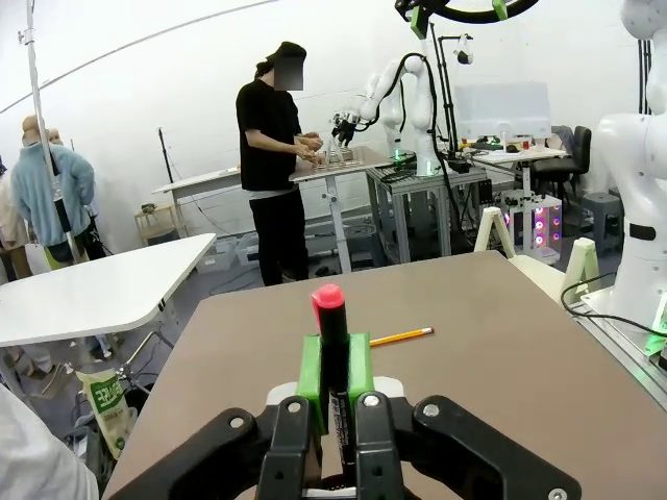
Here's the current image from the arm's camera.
The spot at pixel (610,464): more than 0.1 metres from the lens or not? Reply YES or NO. Answer: YES
Next, the distance between the spot at pixel (518,392) and the spot at pixel (32,376). Reply in plain English. Answer: The direct distance between the spot at pixel (518,392) and the spot at pixel (32,376) works out to 3.28 metres.
The spot at pixel (400,256) — depth? Reply in plain English. Answer: Looking through the camera, the spot at pixel (400,256) is about 2.28 metres away.
how far apart the spot at pixel (98,68) and the spot at pixel (341,73)
Reply in plain English. Answer: The segment joining the spot at pixel (98,68) and the spot at pixel (341,73) has a length of 2.87 metres.
Figure out the depth difference between the spot at pixel (341,73) and the closer spot at pixel (32,376)
Reply in plain English. Answer: The distance from the camera to the spot at pixel (341,73) exceeds that to the spot at pixel (32,376) by 1.39 metres.
